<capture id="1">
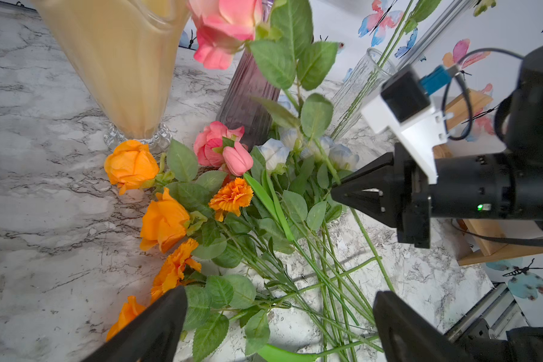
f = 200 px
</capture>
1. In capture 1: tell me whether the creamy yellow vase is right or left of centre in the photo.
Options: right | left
left
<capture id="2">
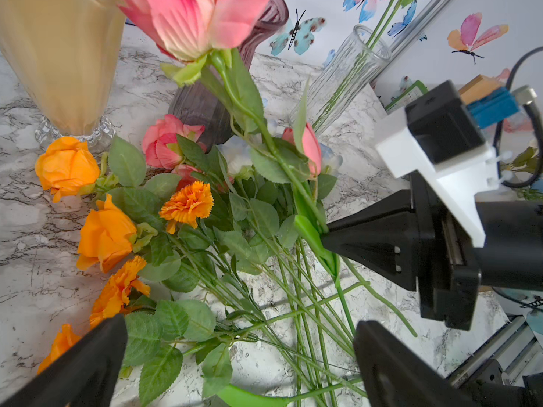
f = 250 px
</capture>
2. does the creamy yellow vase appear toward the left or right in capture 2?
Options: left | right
left
